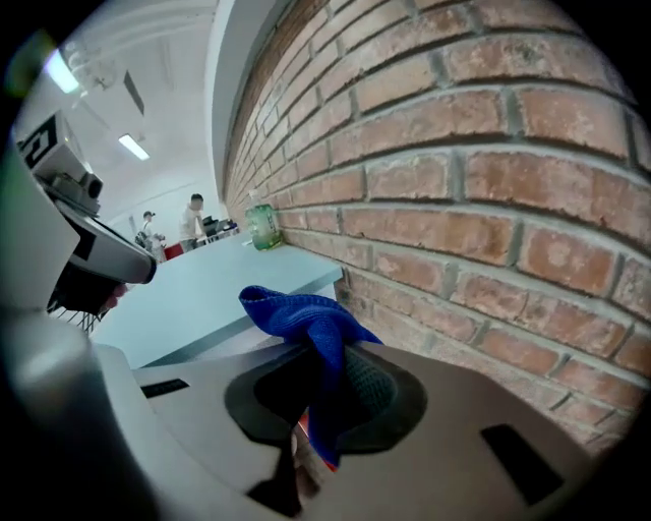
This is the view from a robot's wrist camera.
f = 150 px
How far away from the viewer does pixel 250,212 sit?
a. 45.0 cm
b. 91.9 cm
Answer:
a.
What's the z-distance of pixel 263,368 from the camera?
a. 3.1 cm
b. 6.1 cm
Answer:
b.
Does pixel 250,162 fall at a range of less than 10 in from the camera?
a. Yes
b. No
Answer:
b.
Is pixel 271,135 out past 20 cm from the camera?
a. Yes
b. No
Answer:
a.
